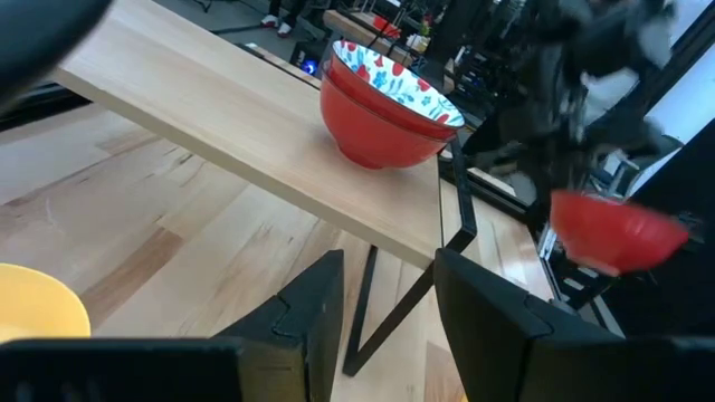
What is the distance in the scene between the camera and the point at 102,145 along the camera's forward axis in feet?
1.276

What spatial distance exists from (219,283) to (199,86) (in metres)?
0.169

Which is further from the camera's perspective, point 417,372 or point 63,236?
point 417,372

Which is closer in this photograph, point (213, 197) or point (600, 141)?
point (600, 141)

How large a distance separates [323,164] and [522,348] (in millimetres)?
219

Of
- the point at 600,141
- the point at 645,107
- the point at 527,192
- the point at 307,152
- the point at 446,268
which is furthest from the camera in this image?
the point at 527,192

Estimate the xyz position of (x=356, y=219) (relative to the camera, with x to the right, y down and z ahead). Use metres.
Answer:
(-0.002, 0.009, 0.232)

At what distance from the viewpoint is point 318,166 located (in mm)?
263

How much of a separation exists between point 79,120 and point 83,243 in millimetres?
192

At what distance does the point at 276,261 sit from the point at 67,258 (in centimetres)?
17.2

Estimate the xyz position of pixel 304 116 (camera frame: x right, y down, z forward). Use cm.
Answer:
(-4.9, -7.8, 32.0)

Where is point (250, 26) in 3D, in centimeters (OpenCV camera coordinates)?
(-112.9, -184.5, 371.4)

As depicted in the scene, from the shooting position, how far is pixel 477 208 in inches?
28.40

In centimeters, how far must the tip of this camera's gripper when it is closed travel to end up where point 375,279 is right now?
32.1

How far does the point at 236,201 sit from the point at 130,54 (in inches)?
7.45

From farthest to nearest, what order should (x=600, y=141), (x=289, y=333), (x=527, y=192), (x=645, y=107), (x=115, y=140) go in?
(x=527, y=192) > (x=645, y=107) > (x=115, y=140) > (x=600, y=141) > (x=289, y=333)

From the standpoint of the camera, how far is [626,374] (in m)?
0.041

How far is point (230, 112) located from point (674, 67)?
691 mm

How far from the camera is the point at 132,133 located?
1.407 feet

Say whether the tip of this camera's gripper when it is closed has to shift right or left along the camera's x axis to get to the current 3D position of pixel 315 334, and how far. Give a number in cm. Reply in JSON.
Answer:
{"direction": "left", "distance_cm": 1.8}

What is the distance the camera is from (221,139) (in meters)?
0.234

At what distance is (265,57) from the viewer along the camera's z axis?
2.694ft

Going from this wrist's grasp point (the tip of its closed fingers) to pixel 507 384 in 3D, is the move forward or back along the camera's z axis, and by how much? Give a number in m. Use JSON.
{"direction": "back", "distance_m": 0.043}

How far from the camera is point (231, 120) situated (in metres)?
0.258

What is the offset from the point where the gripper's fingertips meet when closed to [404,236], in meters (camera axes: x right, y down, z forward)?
(0.020, 0.002, 0.133)

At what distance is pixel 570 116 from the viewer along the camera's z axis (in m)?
0.369
